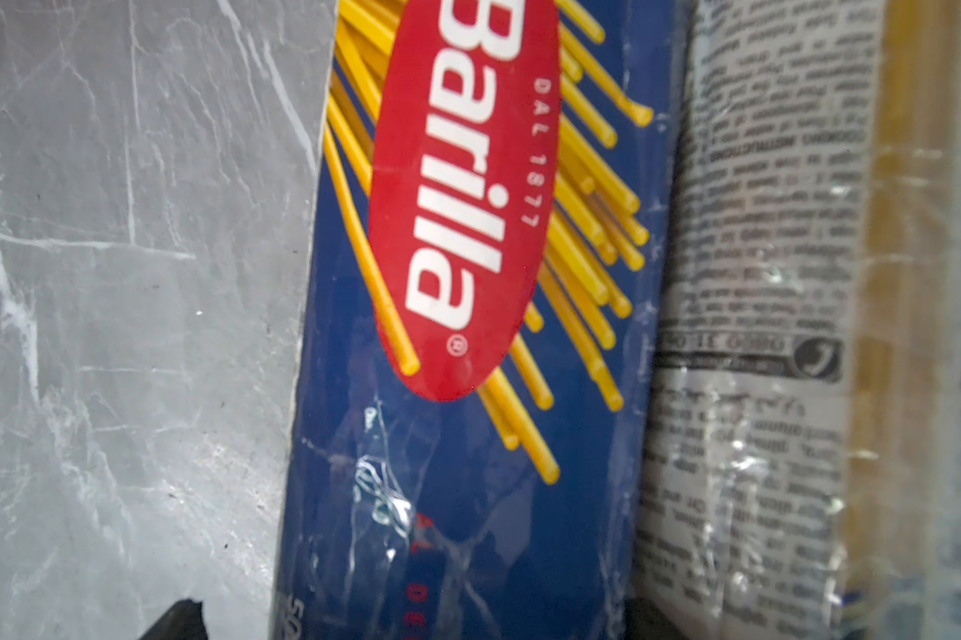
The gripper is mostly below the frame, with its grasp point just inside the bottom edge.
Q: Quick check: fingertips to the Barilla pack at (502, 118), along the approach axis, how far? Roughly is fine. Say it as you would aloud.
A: Three centimetres.
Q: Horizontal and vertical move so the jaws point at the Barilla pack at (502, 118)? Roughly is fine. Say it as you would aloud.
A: Right two centimetres, then up eight centimetres.
